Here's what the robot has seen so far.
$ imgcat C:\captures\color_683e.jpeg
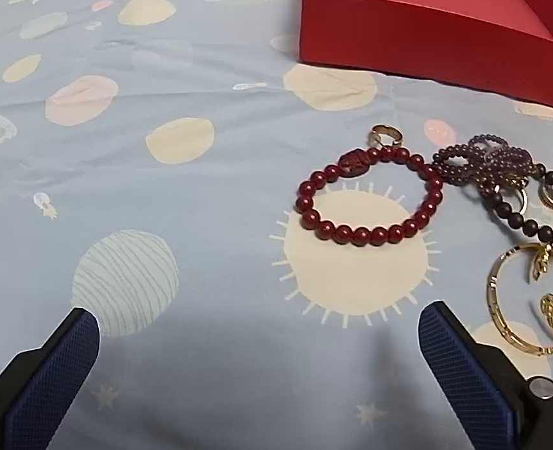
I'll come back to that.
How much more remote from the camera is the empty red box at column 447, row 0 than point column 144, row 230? 0.130 m
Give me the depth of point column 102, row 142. 0.192 m
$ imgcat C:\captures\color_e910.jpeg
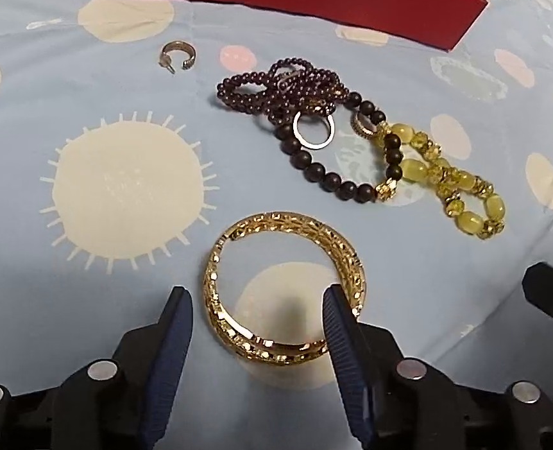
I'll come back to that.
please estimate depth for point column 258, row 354 0.135 m
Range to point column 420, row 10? 0.209 m
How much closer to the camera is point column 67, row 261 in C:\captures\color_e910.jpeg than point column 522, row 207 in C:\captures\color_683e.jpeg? 0.045 m
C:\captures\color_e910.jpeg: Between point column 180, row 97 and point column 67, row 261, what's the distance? 0.088 m
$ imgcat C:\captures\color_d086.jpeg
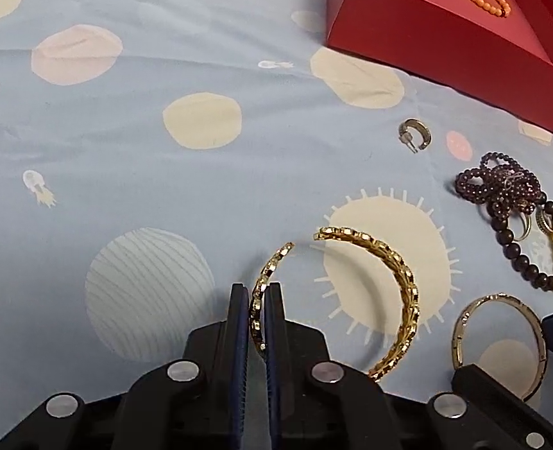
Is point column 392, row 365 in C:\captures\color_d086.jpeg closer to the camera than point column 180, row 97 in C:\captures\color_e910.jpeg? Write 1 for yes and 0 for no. 1
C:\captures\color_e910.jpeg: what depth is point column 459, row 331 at 0.160 m
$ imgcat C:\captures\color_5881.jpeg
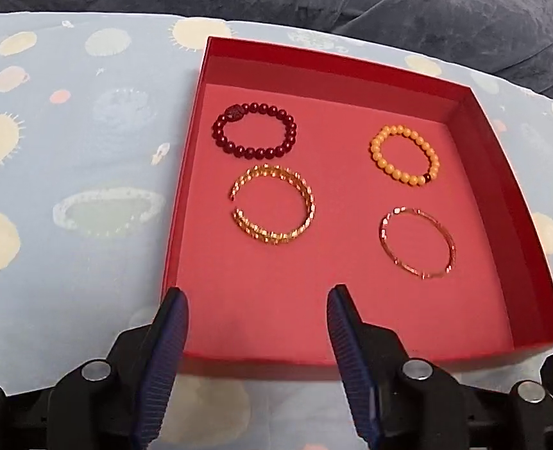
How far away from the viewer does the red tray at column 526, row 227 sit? 0.247 m
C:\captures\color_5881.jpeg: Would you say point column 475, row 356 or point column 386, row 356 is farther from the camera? Point column 475, row 356
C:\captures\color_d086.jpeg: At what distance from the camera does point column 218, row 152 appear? 0.162 m
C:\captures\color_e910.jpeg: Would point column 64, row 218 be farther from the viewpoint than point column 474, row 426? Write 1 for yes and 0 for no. 1
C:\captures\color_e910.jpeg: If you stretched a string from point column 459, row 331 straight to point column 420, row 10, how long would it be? 0.188 m
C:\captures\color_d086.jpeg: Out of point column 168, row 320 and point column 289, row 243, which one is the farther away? Point column 289, row 243
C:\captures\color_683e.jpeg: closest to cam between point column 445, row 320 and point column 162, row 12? Point column 445, row 320
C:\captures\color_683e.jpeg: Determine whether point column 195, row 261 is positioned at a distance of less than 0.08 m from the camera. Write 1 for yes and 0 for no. 0
